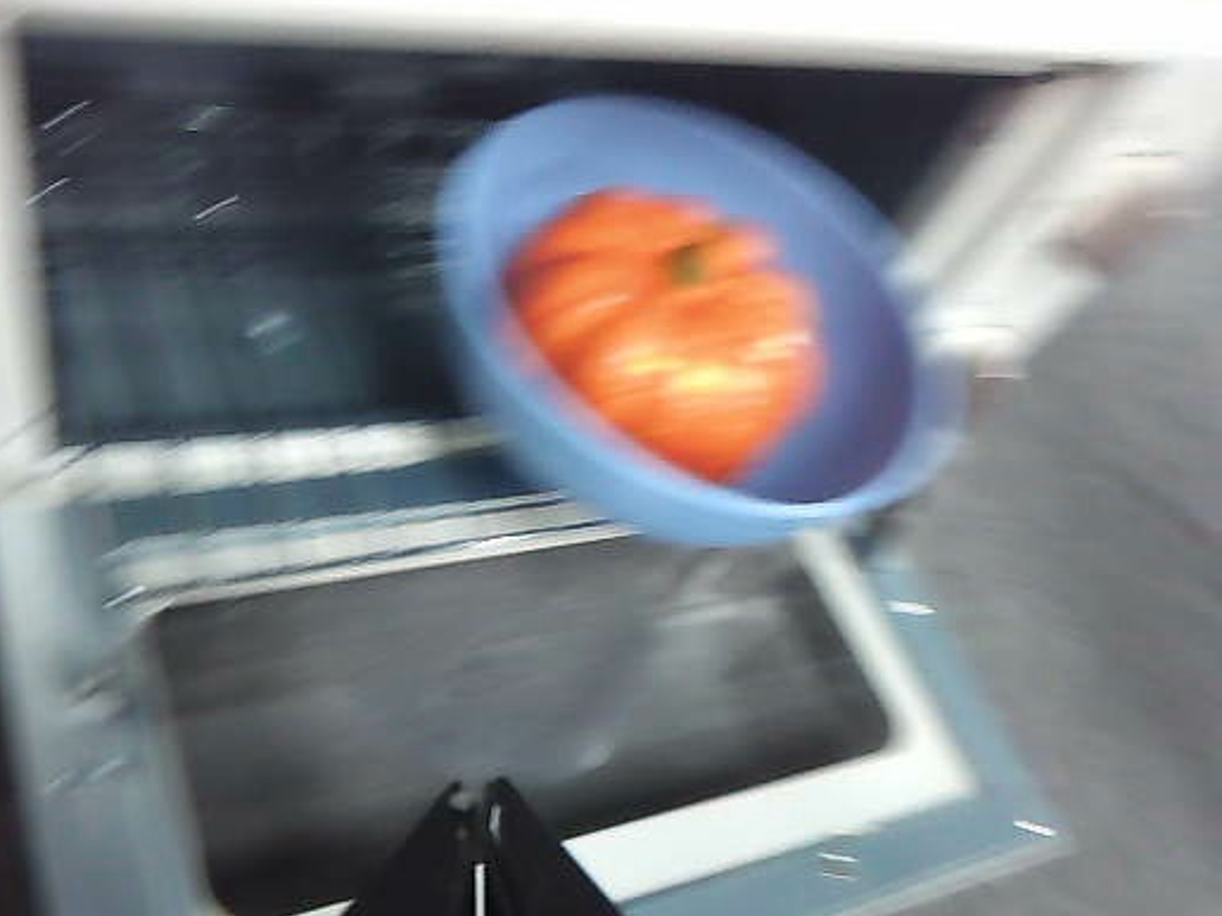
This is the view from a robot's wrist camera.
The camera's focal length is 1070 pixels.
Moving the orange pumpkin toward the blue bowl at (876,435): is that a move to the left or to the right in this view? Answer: right
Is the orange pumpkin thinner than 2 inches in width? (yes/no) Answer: no
